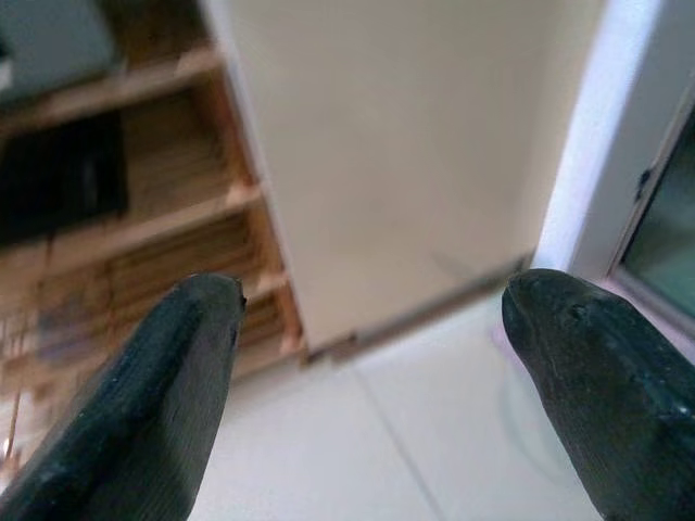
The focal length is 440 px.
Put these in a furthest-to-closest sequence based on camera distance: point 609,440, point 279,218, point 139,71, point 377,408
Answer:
1. point 377,408
2. point 279,218
3. point 139,71
4. point 609,440

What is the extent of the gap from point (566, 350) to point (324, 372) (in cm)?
88.6

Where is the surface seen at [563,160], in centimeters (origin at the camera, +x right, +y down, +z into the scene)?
(42.3, -18.2, 84.3)

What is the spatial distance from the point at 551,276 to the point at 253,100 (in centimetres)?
51.0

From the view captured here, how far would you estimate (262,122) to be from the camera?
1.826 ft

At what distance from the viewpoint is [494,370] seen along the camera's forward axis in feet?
2.893

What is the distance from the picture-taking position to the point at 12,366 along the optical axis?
2.595 ft

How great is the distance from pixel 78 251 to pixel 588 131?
850 mm

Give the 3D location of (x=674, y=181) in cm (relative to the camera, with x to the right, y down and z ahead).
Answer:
(65.3, -14.3, 85.6)

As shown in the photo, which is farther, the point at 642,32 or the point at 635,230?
the point at 635,230

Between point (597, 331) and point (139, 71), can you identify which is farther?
point (139, 71)

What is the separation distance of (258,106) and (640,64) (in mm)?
586

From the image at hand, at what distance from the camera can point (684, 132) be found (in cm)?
81.2

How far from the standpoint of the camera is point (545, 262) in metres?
1.014

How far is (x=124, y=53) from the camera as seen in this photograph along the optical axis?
51.1 centimetres

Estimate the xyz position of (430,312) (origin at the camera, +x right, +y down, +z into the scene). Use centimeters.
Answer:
(19.4, 13.3, 99.6)

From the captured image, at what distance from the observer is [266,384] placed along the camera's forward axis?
92.0 cm

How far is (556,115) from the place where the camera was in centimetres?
77.9

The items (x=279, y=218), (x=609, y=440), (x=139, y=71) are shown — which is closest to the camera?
(x=609, y=440)

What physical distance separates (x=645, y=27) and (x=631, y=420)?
77.5 cm

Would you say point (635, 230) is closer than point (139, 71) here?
No

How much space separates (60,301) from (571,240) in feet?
3.418

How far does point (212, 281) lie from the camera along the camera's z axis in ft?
0.288
